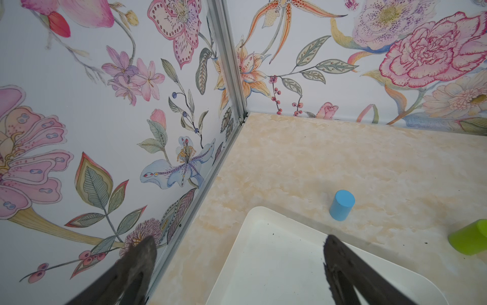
**Question:** how far the small blue cylinder from gripper fingers
(in meters)
**Answer:** 0.258 metres.

